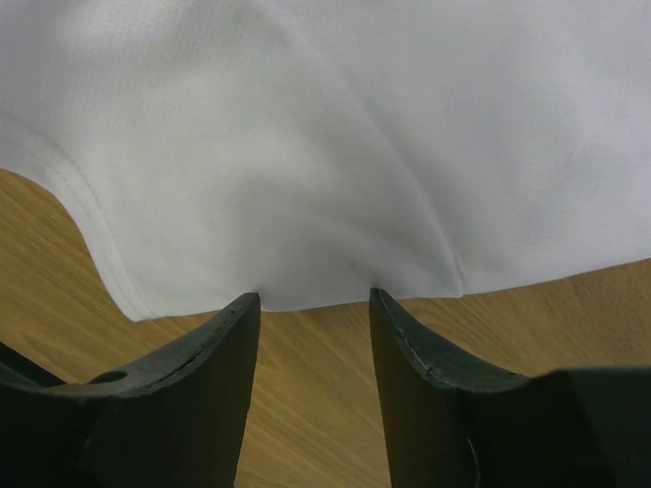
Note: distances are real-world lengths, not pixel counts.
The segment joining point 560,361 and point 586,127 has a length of 4.1 in.
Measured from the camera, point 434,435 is 2.4 in away.
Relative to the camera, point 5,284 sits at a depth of 7.1 in.
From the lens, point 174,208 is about 5.8 in away.
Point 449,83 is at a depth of 4.4 in.
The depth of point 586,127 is 4.6 in.
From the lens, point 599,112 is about 4.4 in away.
